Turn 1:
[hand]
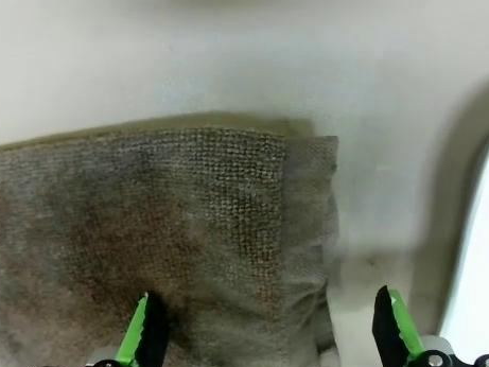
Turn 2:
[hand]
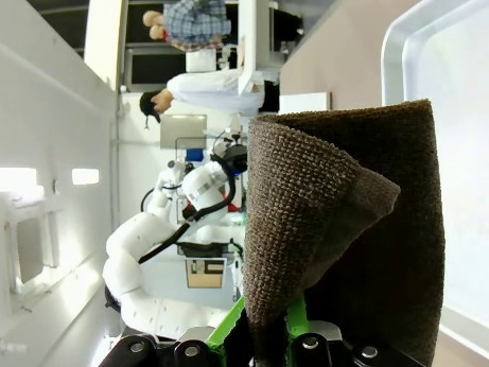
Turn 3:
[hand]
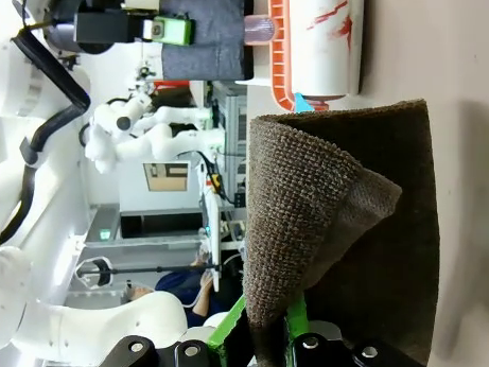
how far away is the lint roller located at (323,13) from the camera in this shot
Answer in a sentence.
The range from the camera to the lint roller located at (323,13) is 10.1 inches.
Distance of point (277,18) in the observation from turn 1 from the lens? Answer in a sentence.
Point (277,18) in the observation from turn 1 is at a depth of 4.6 inches.
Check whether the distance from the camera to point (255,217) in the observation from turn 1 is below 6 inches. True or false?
true
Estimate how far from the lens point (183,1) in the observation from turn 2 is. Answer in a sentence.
The image puts point (183,1) in the observation from turn 2 at a depth of 154.1 inches.
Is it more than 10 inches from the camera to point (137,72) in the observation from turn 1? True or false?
false
